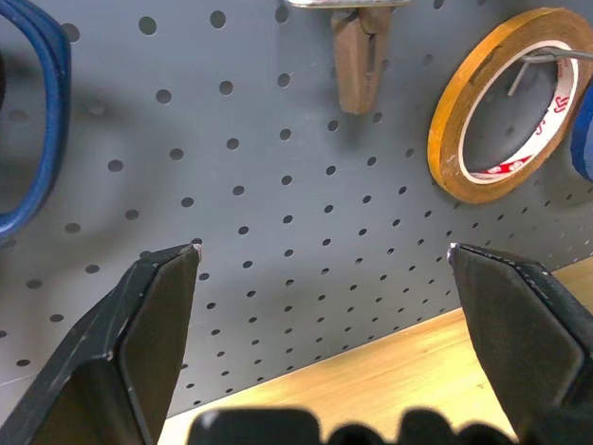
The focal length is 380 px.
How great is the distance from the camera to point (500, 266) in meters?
0.08

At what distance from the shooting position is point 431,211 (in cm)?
23.9

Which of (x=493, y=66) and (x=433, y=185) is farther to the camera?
(x=433, y=185)

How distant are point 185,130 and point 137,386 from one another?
110 millimetres

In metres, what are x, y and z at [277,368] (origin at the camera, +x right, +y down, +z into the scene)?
(-0.014, 0.111, 0.283)

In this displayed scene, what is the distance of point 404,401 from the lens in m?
0.27

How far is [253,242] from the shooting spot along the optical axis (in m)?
0.20

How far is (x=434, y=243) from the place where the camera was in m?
0.26

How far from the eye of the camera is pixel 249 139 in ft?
0.54

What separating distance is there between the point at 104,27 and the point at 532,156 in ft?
0.77

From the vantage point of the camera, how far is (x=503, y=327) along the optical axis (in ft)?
0.27

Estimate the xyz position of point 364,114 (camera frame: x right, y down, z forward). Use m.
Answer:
(0.032, -0.051, 0.177)

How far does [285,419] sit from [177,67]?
0.13 meters

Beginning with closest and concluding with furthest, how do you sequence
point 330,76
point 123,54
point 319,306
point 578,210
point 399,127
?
1. point 123,54
2. point 330,76
3. point 399,127
4. point 319,306
5. point 578,210

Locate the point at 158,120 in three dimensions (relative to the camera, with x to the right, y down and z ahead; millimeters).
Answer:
(-54, -40, 145)

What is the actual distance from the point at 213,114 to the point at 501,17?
0.462ft

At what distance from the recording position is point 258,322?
24.2cm

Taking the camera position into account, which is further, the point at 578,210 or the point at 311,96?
the point at 578,210

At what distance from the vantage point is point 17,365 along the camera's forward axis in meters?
0.19

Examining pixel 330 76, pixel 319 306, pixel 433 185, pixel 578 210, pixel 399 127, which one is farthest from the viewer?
pixel 578 210

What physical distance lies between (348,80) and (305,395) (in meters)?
0.23

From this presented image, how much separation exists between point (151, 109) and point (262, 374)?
0.21m

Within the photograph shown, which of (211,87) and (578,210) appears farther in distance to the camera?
(578,210)
